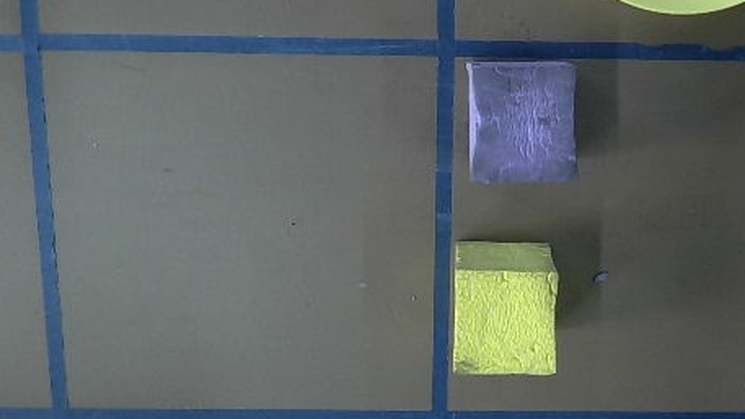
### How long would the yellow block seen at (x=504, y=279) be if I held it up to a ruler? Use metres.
~0.077 m.

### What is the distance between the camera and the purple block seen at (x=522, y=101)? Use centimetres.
~39.7 cm.

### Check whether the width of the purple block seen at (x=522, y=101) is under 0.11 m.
Yes.

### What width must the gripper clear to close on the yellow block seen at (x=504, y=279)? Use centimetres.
~5.4 cm.

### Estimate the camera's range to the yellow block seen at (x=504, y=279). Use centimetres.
~41.3 cm.

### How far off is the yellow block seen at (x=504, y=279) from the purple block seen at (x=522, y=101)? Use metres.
~0.098 m.

